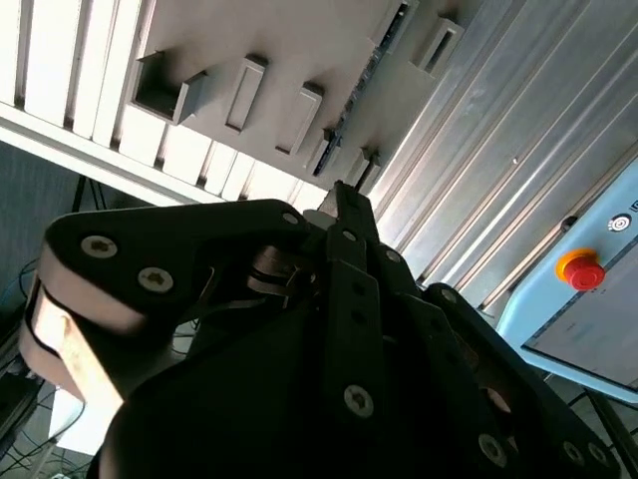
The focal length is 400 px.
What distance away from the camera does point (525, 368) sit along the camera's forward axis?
0.337ft

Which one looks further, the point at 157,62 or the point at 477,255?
the point at 477,255

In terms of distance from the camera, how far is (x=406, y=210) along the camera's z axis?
367 millimetres

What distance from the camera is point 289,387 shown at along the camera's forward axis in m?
0.071

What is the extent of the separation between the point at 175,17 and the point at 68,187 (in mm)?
1246

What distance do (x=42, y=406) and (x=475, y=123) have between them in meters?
2.373

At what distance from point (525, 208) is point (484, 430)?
1.098 feet

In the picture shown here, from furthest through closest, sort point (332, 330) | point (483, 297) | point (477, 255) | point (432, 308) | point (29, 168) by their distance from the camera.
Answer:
1. point (29, 168)
2. point (483, 297)
3. point (477, 255)
4. point (432, 308)
5. point (332, 330)

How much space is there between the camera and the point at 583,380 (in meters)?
0.431

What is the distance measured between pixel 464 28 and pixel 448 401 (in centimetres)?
28.6

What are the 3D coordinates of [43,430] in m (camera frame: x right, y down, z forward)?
(-1.452, 1.026, 2.064)

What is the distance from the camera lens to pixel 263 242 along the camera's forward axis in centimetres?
10.8

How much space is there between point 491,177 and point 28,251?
166.0 centimetres

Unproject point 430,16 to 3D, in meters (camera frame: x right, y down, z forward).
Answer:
(0.079, -0.156, 0.277)

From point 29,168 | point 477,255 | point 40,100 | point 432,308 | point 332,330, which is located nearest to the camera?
point 332,330

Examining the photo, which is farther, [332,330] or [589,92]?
[589,92]

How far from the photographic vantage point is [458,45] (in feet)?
0.954

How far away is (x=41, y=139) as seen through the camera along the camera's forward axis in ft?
1.130

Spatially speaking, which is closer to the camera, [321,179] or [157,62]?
[157,62]

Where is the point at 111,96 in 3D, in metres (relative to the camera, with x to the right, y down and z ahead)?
(-0.170, -0.115, 0.321)

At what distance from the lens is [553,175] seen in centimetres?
34.3

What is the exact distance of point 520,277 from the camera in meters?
0.401

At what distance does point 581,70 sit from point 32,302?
1.199 ft
